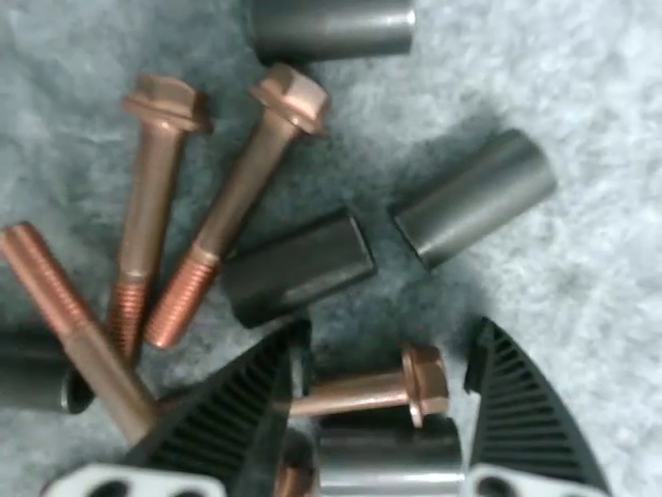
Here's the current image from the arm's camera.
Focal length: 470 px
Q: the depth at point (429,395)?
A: Maybe 10.5 cm.
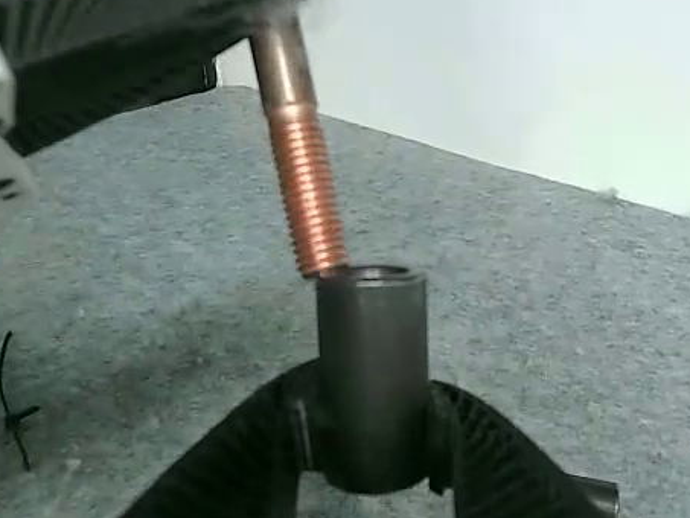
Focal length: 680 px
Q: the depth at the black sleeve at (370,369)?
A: Maybe 11.0 cm.
